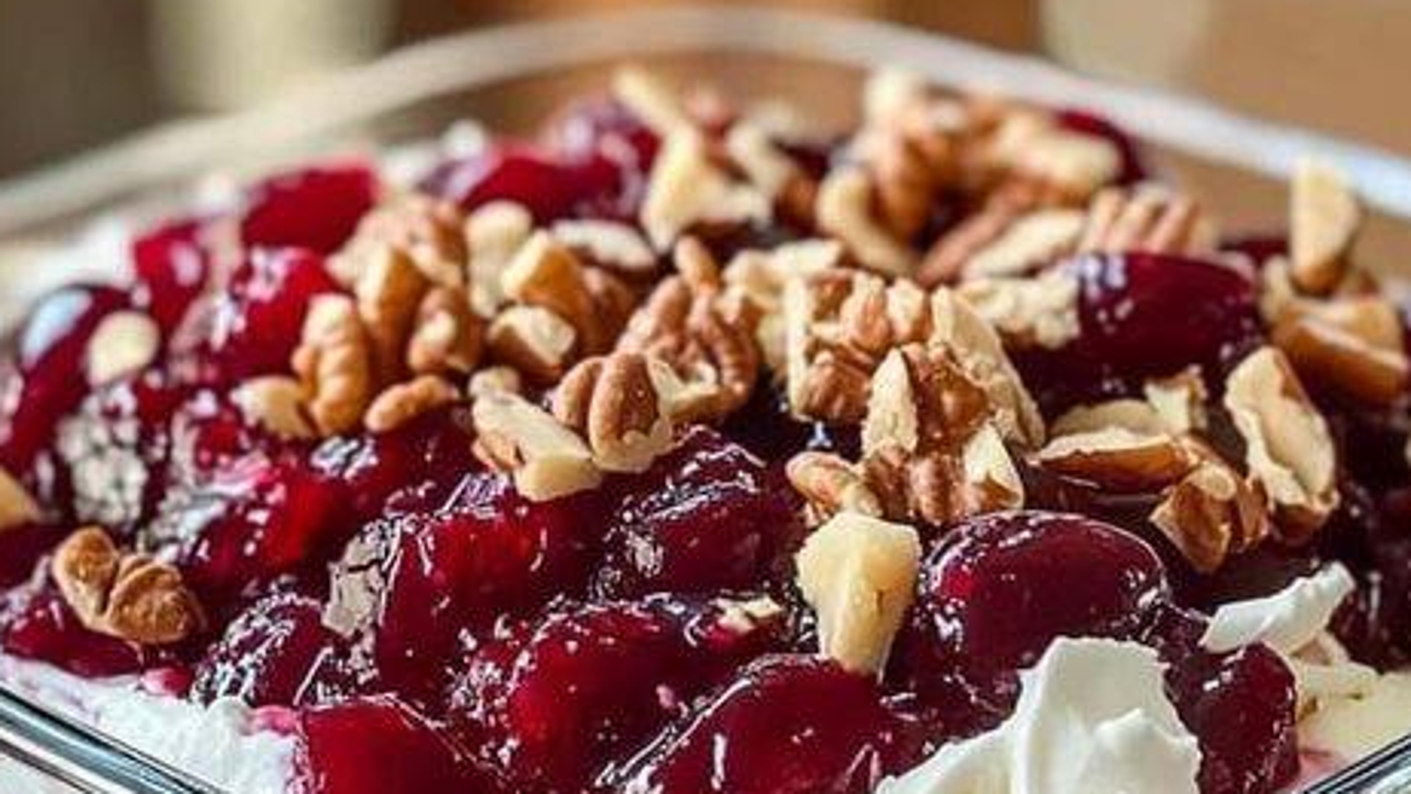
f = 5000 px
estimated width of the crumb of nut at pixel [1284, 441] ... 0.7 cm
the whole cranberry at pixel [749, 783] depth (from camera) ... 35.3 cm
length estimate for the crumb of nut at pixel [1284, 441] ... 1.5 cm
